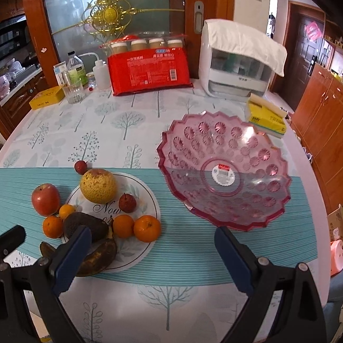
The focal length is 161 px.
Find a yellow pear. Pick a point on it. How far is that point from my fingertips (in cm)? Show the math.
Where the fingertips would meet: at (153, 226), depth ~ 12.9 cm
Yellow pear: at (97, 186), depth ~ 26.2 cm
Ahead = object depth - fingertip depth = 26.2 - 12.9 = 13.3 cm
Right of the fingertips ~ -9.4 cm
Down from the fingertips ~ -2.8 cm
Distance = sqrt(ahead**2 + right**2 + down**2) = sqrt(13.3**2 + (-9.4)**2 + (-2.8)**2) = 16.5 cm
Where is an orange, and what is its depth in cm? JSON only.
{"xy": [52, 226], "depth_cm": 24.7}
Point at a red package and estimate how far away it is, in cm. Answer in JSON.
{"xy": [151, 71], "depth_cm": 45.5}
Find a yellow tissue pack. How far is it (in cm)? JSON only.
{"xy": [267, 117], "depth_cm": 35.9}
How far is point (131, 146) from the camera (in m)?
0.379
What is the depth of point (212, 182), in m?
0.314
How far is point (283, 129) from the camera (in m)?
0.352
